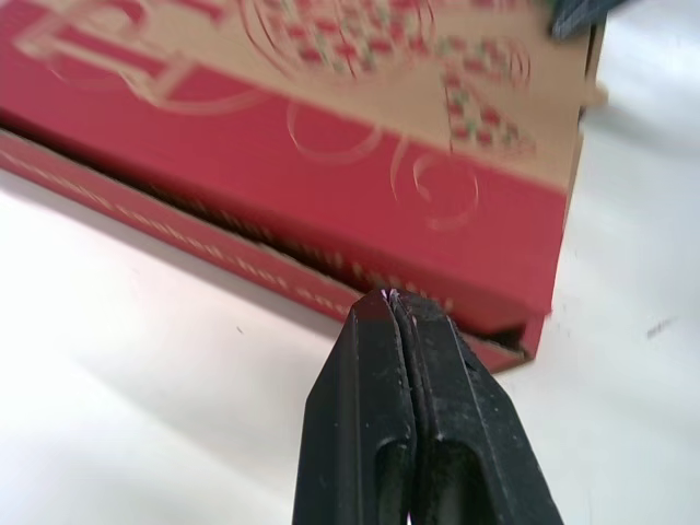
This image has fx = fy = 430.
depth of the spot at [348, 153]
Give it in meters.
That's 0.143 meters.
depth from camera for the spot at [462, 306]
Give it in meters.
Its depth is about 0.126 meters.
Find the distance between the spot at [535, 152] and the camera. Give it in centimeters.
Somewhere near 14.9 centimeters.
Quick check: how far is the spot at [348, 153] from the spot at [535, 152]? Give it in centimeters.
Estimated: 6.5 centimeters.
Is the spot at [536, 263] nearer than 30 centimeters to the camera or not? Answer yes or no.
yes
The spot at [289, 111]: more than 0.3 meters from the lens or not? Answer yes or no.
no
